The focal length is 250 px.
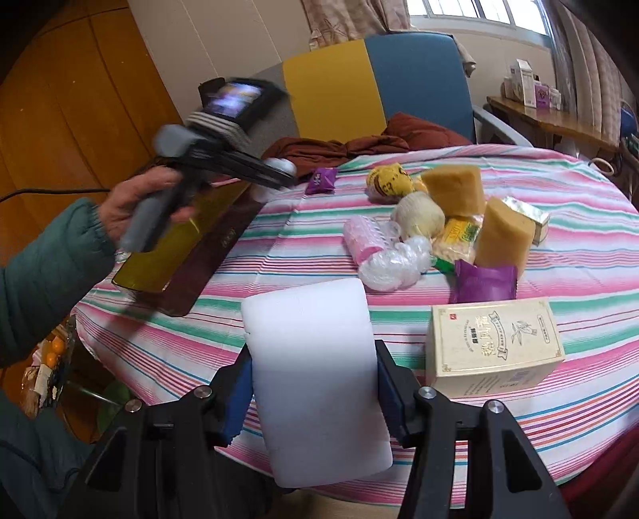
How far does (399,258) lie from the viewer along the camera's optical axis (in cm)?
21.2

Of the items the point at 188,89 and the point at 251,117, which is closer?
the point at 251,117

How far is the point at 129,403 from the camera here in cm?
6.1

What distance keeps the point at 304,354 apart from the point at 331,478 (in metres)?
0.071

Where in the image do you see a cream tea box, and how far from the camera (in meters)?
[495,347], 0.112 meters

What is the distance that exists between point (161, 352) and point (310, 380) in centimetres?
26.8

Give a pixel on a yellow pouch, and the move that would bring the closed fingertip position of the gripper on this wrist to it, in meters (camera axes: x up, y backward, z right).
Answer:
(389,182), offset (0.168, -0.176, 0.103)

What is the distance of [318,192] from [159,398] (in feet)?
1.310

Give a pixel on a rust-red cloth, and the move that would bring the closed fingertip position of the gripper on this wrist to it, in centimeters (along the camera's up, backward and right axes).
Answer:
(360, 146), offset (30.2, -30.5, 9.1)

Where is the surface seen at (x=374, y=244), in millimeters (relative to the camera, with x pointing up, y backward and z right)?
(34, -237, 61)

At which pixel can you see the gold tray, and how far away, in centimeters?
(160, 256), 48.7 centimeters

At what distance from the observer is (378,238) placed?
244 mm

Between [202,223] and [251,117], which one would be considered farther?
[202,223]

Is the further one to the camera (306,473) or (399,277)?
(399,277)

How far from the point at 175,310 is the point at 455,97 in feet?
3.616

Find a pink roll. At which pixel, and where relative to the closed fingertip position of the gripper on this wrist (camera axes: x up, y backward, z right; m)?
(362, 236), offset (0.081, -0.120, 0.049)

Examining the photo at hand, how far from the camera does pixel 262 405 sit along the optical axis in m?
0.101

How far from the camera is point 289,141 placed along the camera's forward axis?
476 mm

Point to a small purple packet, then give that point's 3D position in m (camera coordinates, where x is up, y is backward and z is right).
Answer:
(322, 180), at (0.168, -0.393, 0.014)

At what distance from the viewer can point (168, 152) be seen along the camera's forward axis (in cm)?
15.3

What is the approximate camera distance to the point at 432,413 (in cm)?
6.3

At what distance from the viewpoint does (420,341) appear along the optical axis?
186mm

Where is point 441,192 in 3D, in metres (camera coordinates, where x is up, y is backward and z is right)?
(0.098, -0.238, 0.145)
